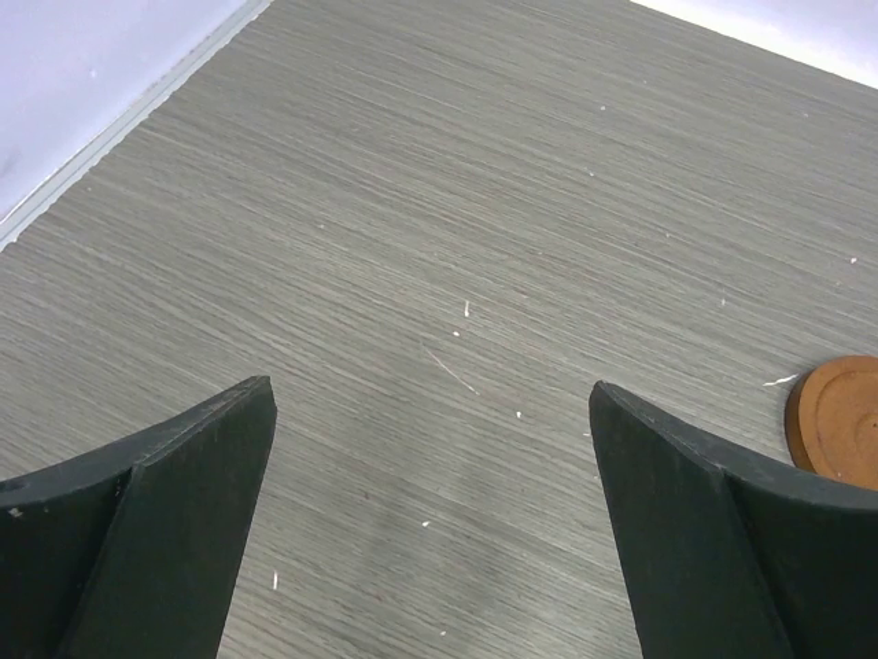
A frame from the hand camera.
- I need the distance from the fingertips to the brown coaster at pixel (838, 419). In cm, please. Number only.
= 26.2
